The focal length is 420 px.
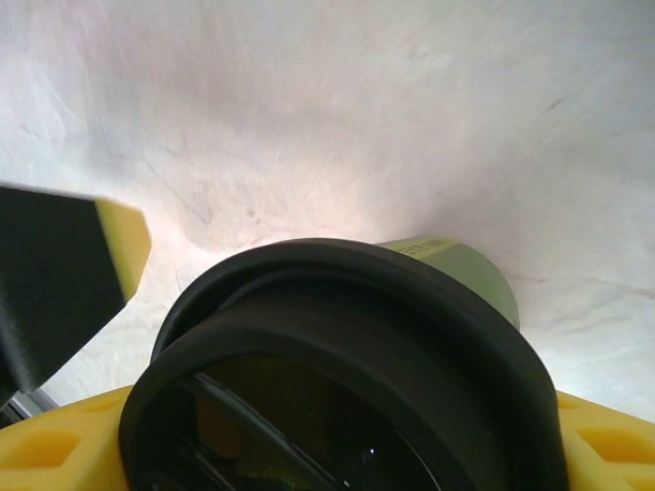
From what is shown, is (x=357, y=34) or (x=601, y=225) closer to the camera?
(x=601, y=225)

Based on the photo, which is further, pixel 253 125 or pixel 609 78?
pixel 253 125

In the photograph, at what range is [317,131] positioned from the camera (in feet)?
0.66

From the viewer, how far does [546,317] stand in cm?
16.5

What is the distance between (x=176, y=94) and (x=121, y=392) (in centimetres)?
19.8

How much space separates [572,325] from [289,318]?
0.14 meters

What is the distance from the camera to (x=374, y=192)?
19.1cm

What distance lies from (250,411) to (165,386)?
15 mm

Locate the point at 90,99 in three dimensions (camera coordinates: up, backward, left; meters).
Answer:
(0.096, -0.274, 0.156)

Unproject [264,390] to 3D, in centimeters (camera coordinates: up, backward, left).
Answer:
(-2.4, -6.9, 1.0)

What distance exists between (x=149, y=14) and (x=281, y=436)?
255mm

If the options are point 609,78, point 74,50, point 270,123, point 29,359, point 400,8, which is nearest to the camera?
point 29,359

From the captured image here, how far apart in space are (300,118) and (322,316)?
15.7cm

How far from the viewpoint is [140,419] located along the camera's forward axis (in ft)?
0.24

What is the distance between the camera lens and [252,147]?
0.720ft

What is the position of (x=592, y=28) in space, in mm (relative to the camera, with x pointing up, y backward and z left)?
(75, -145, -91)

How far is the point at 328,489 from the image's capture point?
0.07 meters

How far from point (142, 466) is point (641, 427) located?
0.09 m

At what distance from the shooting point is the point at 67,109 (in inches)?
11.34

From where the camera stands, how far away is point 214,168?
23.3cm

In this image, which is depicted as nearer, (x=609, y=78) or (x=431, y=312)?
(x=431, y=312)

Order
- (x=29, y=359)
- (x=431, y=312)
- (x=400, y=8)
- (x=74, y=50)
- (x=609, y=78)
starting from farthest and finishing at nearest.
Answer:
1. (x=74, y=50)
2. (x=400, y=8)
3. (x=609, y=78)
4. (x=29, y=359)
5. (x=431, y=312)

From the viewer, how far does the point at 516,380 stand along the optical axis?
66 millimetres
